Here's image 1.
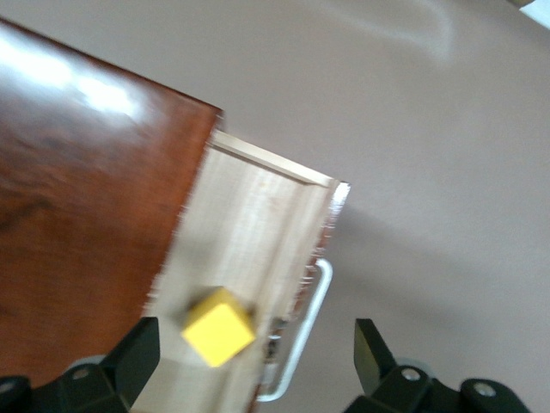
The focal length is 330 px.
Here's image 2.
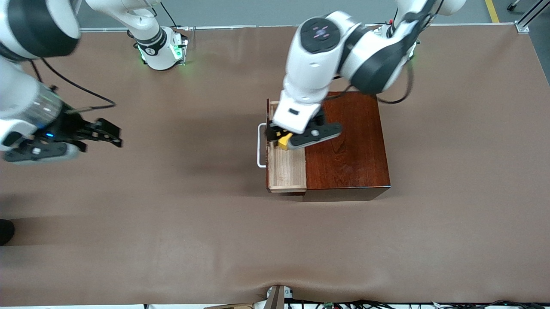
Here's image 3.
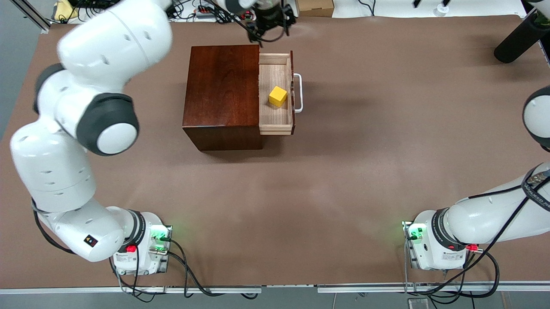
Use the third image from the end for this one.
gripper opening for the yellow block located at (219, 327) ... 68 mm
